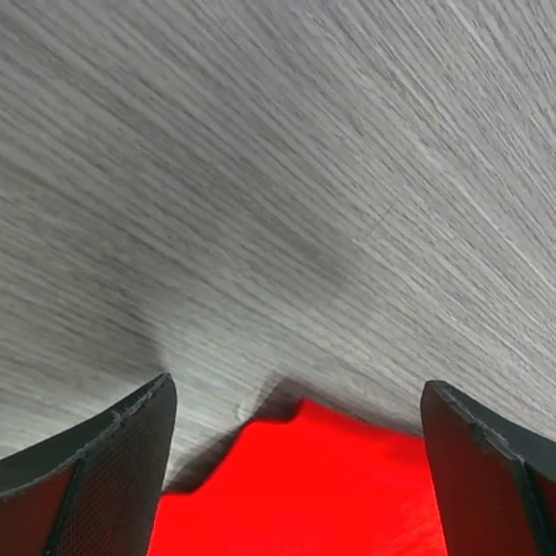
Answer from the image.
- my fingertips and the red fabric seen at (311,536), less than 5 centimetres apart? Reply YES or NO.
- NO
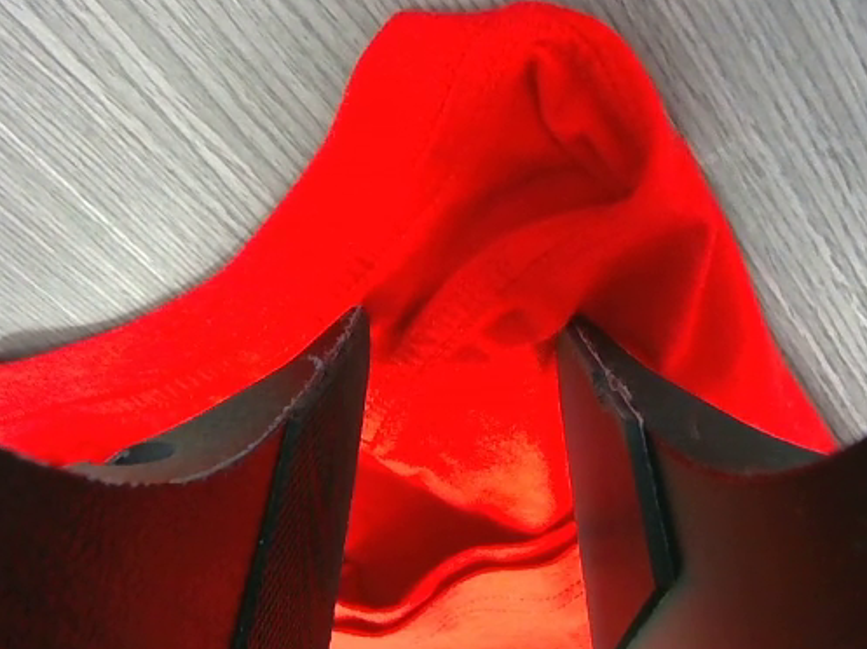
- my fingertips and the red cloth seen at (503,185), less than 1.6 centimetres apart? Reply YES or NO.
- NO
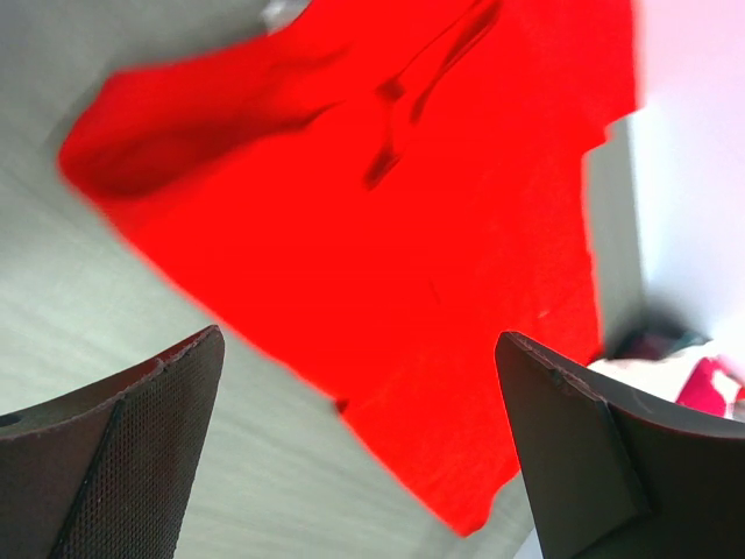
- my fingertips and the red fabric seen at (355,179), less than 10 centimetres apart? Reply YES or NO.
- NO
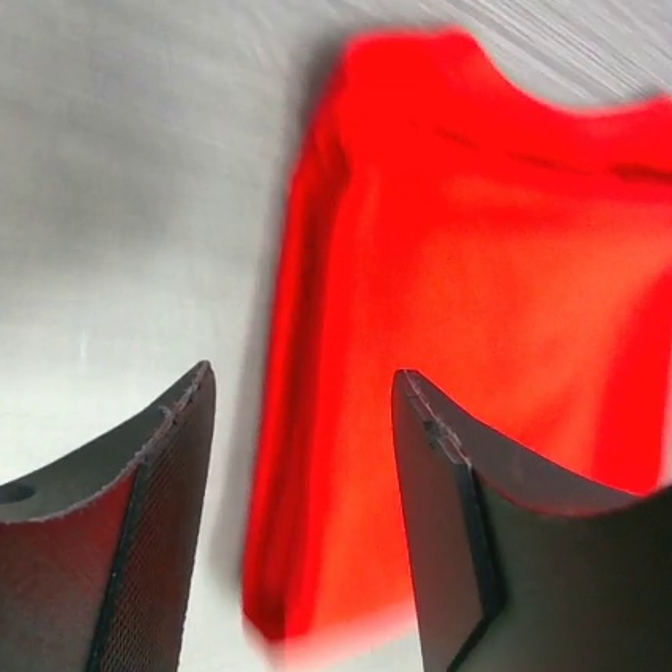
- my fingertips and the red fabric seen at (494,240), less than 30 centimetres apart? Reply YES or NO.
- YES
